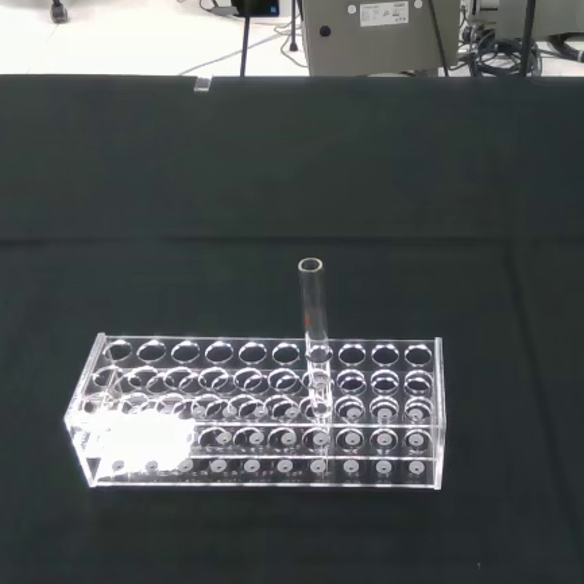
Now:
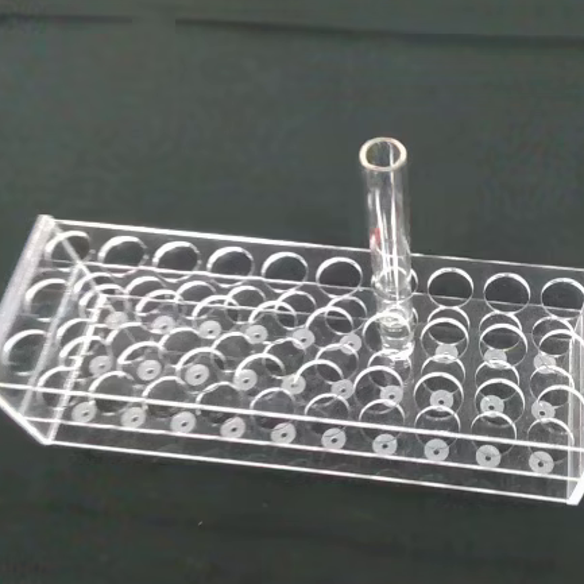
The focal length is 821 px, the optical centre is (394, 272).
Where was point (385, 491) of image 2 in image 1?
[319, 494]
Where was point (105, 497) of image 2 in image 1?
[134, 513]
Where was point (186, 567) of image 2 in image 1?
[192, 547]
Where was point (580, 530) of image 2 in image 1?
[442, 504]
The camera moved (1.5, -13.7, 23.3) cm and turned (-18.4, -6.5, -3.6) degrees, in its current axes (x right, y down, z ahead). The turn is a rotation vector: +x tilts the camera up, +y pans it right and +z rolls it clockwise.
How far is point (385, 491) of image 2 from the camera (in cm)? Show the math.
In image 1: (319, 494)
Lens distortion: small
Corrected for the turn = (319, 494) rotated by (18.4, 6.5, 3.6) degrees = (409, 223)
Disparity in y = 223 − 491 = -268 px
Pixels from centre = 223 − 272 = -49 px
Depth = (focal length × move down − pixels from centre × move ahead) ÷ disparity = (821 × (-13.7) − (-49) × 23.3) ÷ (-268) = (-11247.7 − (-1141.7)) ÷ (-268) = -10106 ÷ (-268) = 37.7 cm
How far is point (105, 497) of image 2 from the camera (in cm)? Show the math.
In image 1: (134, 513)
Lens distortion: small
Corrected for the turn = (134, 513) rotated by (18.4, 6.5, 3.6) degrees = (236, 227)
Disparity in y = 227 − 497 = -270 px
Pixels from centre = 227 − 272 = -45 px
Depth = (focal length × move down − pixels from centre × move ahead) ÷ disparity = (821 × (-13.7) − (-45) × 23.3) ÷ (-270) = (-11247.7 − (-1048.5)) ÷ (-270) = -10199.2 ÷ (-270) = 37.8 cm
